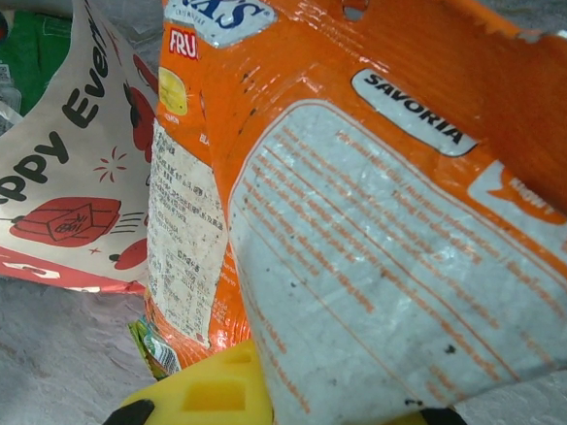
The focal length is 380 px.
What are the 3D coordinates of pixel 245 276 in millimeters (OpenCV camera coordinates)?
(-7, 11, 66)

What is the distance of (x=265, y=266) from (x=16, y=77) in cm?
24.9

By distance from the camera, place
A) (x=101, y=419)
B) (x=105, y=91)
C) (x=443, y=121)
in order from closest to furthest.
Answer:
(x=443, y=121), (x=105, y=91), (x=101, y=419)

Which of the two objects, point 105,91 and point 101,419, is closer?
point 105,91

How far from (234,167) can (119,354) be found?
38.8 cm

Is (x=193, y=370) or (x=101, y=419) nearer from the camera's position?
(x=193, y=370)

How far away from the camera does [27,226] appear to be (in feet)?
0.66

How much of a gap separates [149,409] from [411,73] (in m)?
0.07

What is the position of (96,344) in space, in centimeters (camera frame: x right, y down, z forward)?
(-19.8, 14.1, 39.6)

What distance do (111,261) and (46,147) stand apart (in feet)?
0.41

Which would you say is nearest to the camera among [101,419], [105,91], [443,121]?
[443,121]

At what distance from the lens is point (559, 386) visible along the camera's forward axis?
295 mm

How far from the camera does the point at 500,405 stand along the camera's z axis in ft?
0.99

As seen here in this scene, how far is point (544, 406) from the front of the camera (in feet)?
0.97

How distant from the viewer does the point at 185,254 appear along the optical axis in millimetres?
108

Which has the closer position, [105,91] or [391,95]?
[391,95]

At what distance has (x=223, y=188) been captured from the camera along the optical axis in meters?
0.07

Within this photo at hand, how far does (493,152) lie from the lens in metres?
0.06

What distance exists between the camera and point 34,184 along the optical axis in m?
0.18

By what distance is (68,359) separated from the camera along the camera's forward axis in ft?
1.31

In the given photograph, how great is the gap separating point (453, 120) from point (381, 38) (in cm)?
1.9

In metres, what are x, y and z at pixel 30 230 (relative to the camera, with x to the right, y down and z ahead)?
(-0.138, 0.010, 0.204)

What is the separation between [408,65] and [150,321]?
122 millimetres
